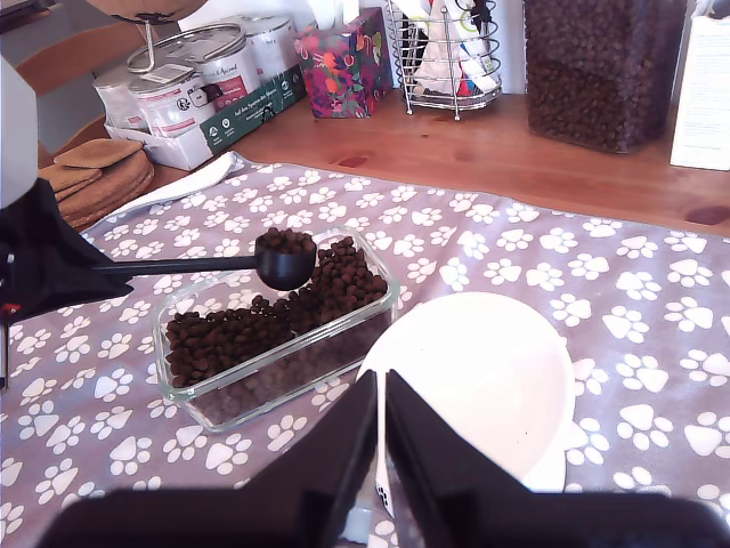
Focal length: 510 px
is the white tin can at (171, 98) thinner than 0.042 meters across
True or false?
False.
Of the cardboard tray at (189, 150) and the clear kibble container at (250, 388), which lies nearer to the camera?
clear kibble container
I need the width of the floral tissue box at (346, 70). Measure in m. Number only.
0.135
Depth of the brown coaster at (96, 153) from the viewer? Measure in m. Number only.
0.766
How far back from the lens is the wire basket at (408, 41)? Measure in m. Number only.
0.705
